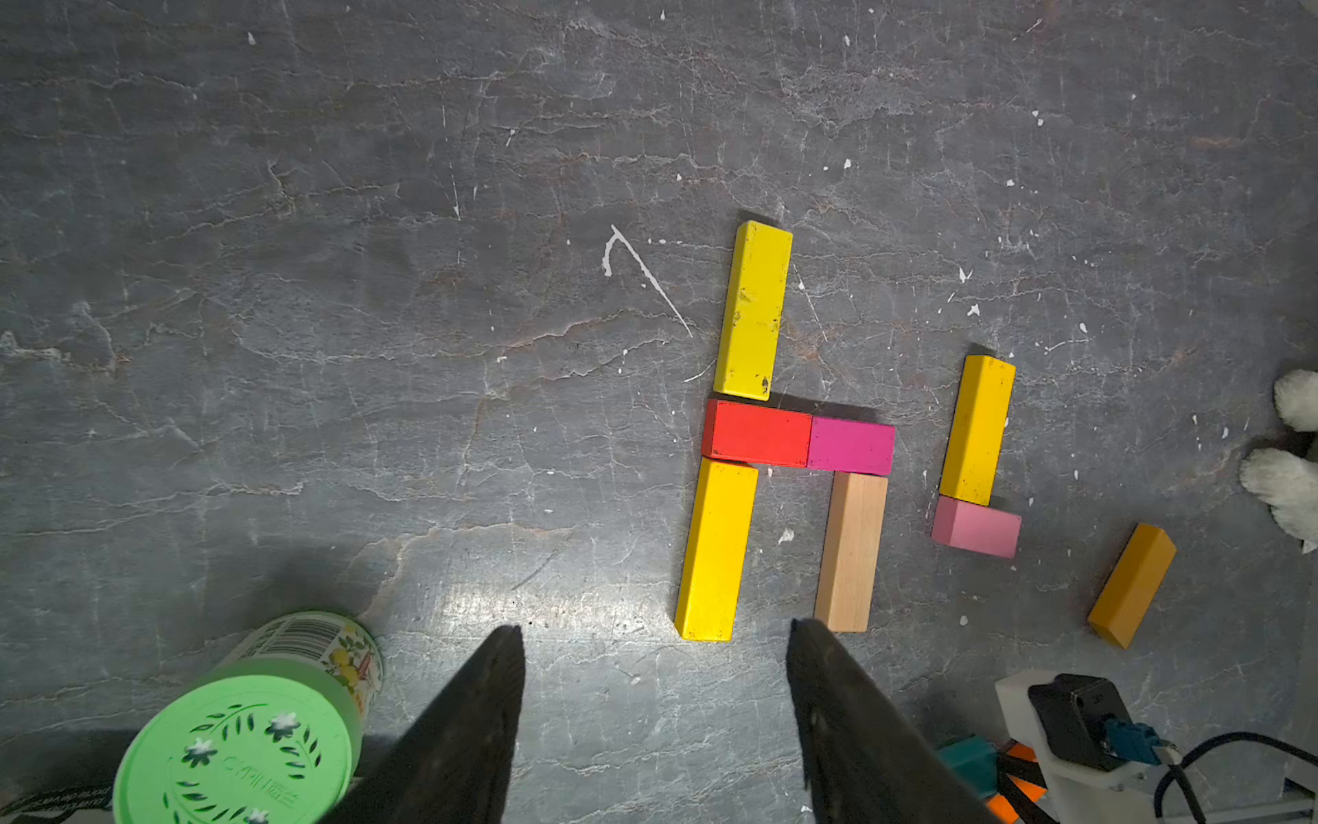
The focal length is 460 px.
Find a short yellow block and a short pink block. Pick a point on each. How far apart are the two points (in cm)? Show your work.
Short yellow block: at (990, 375), depth ≈ 30.2 cm
Short pink block: at (972, 527), depth ≈ 30.0 cm
Gap across the image ≈ 9.4 cm
Depth gap = 30.2 - 30.0 = 0.2 cm
Total distance = √(gap across the image² + depth gap²) = √(9.4² + 0.2²) = 9.4 cm
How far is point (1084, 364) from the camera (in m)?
0.349
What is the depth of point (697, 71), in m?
0.252
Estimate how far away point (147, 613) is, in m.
0.189
